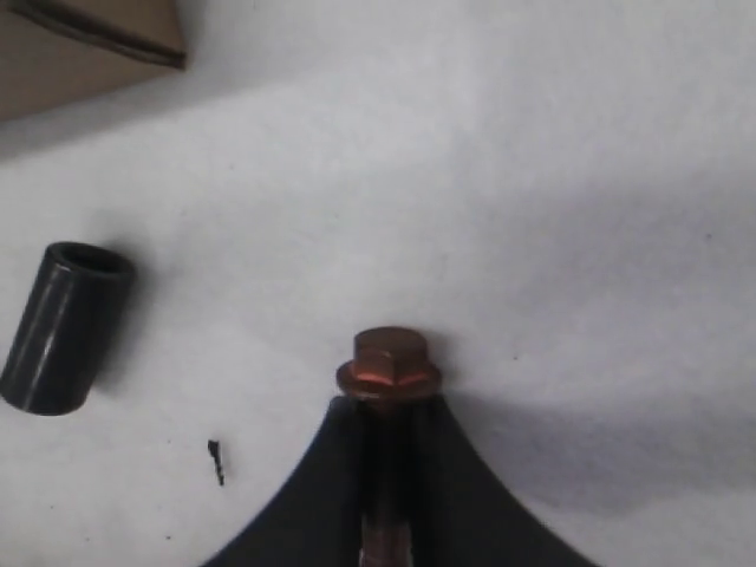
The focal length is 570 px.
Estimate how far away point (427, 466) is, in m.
0.08
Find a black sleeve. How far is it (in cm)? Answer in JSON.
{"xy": [65, 325], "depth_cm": 11.4}
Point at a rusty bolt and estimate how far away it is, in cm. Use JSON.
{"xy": [389, 365], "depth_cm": 10.1}
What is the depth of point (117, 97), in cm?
12.3
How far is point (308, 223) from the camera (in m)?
0.12
